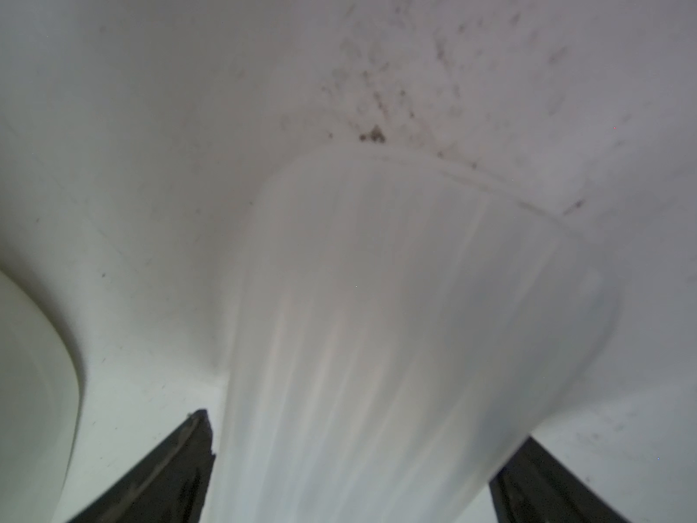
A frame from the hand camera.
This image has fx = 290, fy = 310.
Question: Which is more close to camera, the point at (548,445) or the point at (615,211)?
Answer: The point at (615,211).

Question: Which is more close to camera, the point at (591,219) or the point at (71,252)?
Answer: The point at (591,219).

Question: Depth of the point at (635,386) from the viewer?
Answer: 3.2 inches.

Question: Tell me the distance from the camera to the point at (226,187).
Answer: 3.0 inches.

